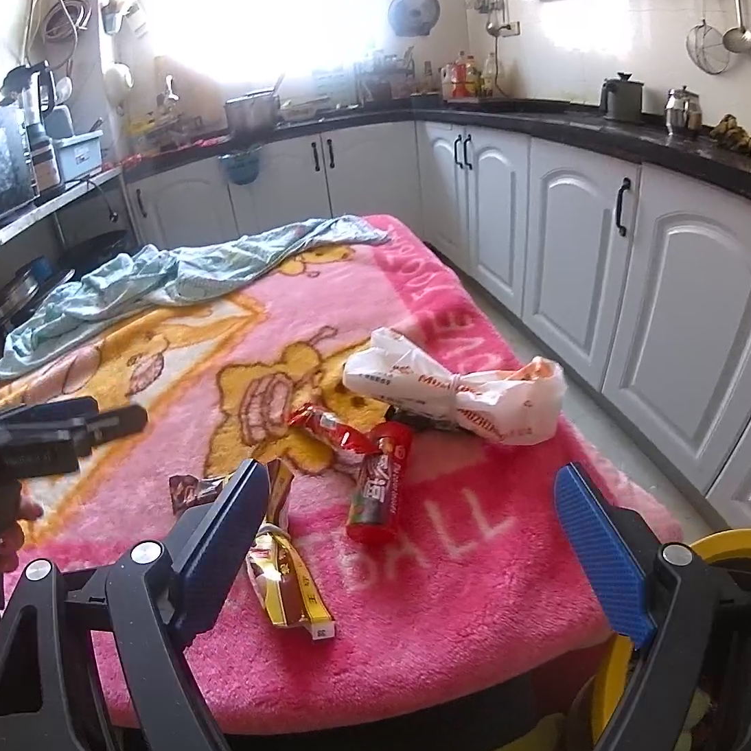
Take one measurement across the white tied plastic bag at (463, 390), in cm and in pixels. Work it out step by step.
True size ≈ 16.5 cm
Edge pixels: (343, 367), (560, 409)
Size in the image = sqrt((560 - 343)^2 + (409 - 367)^2) = 221 px
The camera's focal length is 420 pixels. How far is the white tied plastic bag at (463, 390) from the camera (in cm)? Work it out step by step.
Distance = focal length * true size / size in the image = 420 * 16.5 / 221 = 31.4 cm
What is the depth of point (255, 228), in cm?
164.2
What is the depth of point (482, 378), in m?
0.316
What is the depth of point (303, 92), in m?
1.813
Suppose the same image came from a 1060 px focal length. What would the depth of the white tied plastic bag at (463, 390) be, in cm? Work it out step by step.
Distance = focal length * true size / size in the image = 1060 * 16.5 / 221 = 79.1 cm
